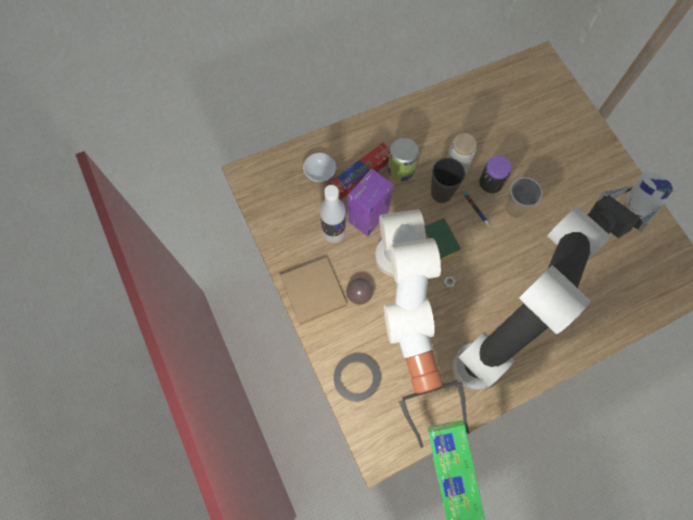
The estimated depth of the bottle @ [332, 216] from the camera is 130 centimeters.
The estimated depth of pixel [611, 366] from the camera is 216 centimeters.
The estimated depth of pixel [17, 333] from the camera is 222 centimeters.
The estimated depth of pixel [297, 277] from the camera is 138 centimeters.
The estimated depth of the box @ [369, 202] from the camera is 130 centimeters.
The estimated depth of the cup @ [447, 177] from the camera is 146 centimeters.
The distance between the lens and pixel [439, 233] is 142 centimeters.
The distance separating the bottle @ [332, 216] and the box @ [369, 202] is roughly 9 centimeters.
